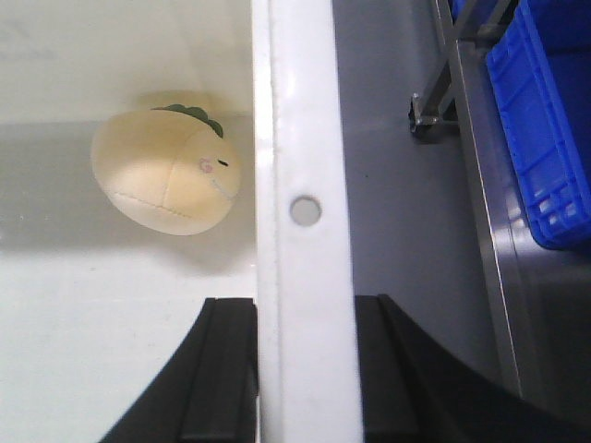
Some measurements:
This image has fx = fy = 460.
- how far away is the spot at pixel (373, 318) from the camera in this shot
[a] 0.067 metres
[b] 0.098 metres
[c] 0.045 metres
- [b]
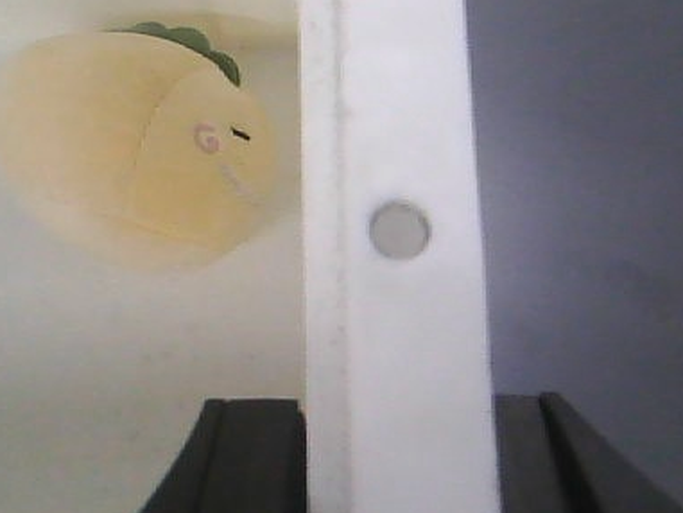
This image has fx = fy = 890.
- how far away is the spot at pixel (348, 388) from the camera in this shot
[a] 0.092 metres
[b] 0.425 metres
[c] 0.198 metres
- [a]
